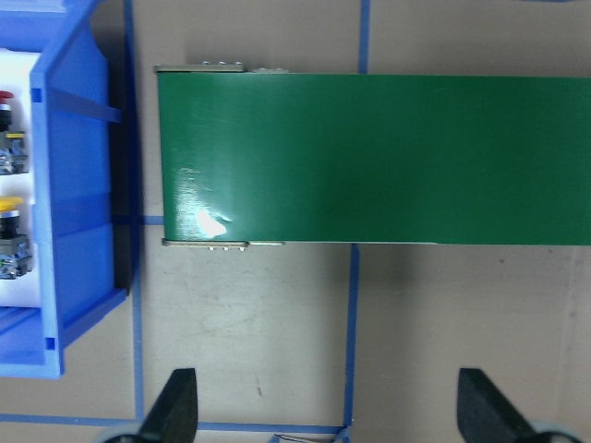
In this photo, which way must the yellow cap at x=9, y=203 travel vertically to reach the blue bin at x=70, y=113: up or down?
Answer: up
which way should the gripper go, right or left, to line up with the yellow cap at x=9, y=203?
Answer: left
Spatially speaking, is the blue bin at x=70, y=113 on the right-hand side of the gripper? Yes or no?
Answer: no
Is the gripper's fingertip position past the yellow cap at x=9, y=203 after moving 20cm forward? Yes or no?
Answer: no
